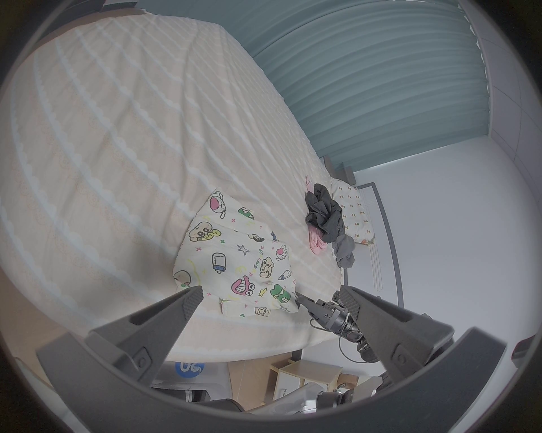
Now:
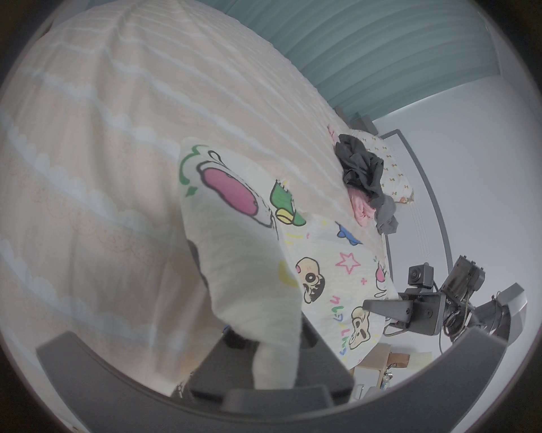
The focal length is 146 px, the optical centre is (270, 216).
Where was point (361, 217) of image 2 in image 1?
[314, 247]
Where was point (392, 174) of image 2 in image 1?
[358, 219]
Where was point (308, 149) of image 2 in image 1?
[281, 196]
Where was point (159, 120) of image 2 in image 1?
[210, 176]
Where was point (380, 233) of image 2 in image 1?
[339, 266]
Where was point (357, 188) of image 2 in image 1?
[314, 226]
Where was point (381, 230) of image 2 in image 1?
[340, 263]
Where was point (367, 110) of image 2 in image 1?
[352, 162]
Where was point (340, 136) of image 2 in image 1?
[315, 185]
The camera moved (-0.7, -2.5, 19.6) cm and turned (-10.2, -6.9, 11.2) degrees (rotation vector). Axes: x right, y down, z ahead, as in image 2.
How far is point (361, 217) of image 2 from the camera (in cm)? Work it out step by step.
In image 1: (314, 247)
Lens distortion: too large to triangulate
Depth ~ 43.3 cm
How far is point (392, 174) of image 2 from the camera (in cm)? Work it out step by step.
In image 1: (358, 219)
Lens distortion: too large to triangulate
Depth ~ 84.6 cm
